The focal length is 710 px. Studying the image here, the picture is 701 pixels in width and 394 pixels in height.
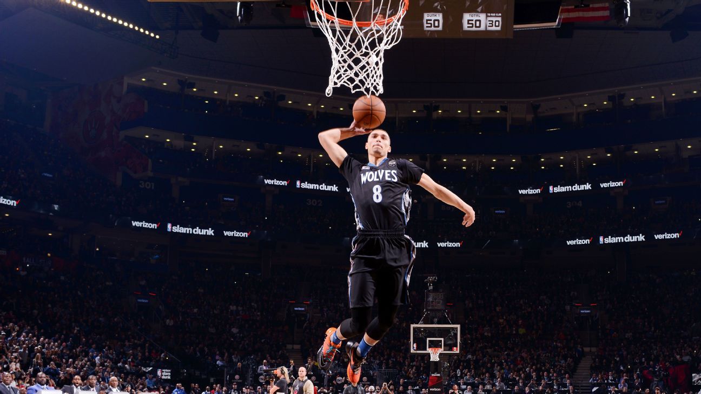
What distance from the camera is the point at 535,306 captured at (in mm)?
40000

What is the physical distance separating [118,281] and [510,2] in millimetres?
31093

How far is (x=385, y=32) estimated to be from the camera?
12.2 meters

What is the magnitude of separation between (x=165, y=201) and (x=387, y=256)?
3710cm

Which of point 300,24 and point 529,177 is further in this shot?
point 529,177

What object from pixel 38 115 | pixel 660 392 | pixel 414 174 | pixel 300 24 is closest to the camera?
pixel 414 174

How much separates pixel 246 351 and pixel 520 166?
902 inches

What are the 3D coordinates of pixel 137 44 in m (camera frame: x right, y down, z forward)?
(-11.24, -8.08, 37.25)

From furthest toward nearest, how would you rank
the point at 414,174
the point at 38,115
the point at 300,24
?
the point at 38,115
the point at 300,24
the point at 414,174

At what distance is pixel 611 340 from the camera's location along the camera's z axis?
36.4 m

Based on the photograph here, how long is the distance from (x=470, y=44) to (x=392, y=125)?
10.5 meters

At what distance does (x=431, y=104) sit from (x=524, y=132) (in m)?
6.28

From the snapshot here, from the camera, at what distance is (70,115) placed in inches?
1671

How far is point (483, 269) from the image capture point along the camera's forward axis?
44812 millimetres

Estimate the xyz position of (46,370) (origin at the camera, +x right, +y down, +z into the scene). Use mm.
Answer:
(-10155, 5795, 23547)

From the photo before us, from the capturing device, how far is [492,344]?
37000mm

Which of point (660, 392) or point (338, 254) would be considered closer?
point (660, 392)

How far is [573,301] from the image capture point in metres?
40.7

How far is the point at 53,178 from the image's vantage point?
38.8 meters

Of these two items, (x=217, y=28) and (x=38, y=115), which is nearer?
(x=217, y=28)

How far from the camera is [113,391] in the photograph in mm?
15016

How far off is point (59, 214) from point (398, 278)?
33.6 m

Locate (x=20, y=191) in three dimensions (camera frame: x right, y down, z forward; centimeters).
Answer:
(-1671, -30, 3575)
